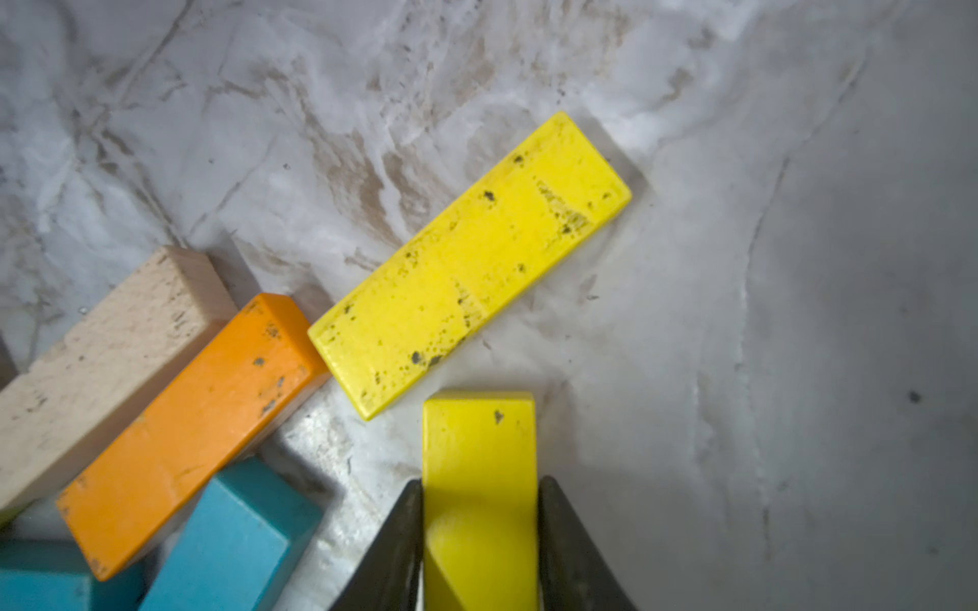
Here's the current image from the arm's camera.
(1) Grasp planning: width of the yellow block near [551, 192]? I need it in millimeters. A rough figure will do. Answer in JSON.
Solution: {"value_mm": 28}
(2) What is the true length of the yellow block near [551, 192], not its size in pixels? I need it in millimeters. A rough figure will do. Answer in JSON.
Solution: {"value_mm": 87}
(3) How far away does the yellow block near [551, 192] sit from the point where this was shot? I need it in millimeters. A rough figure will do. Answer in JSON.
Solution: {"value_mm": 87}
